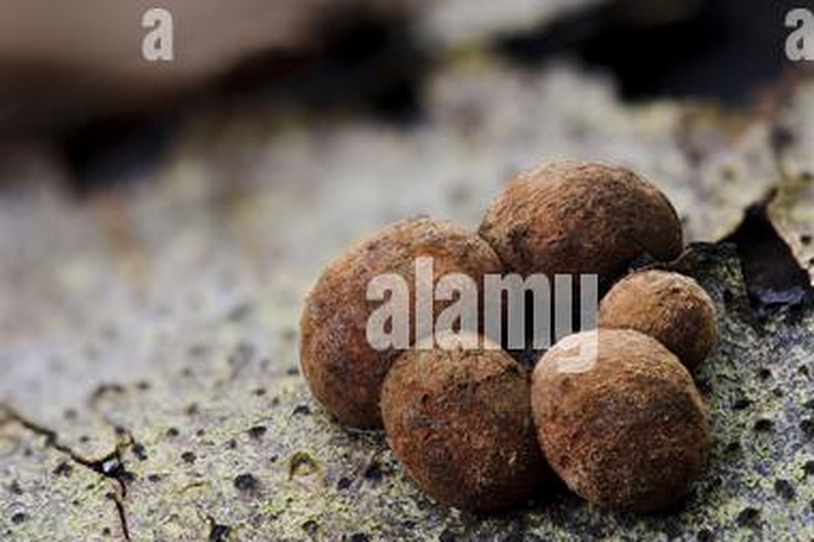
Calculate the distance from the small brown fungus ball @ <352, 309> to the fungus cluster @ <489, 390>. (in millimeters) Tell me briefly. Estimated: 6 millimetres.
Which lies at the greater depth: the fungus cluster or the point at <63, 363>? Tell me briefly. The point at <63, 363> is the more distant one.
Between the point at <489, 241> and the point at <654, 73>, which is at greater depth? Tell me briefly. Looks like the point at <654, 73>.
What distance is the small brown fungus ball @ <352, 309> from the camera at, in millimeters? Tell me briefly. 64 millimetres, roughly.
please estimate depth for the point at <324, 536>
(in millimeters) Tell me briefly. It's roughly 64 millimetres from the lens.
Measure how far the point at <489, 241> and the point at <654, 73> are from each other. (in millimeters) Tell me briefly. Around 30 millimetres, point to point.
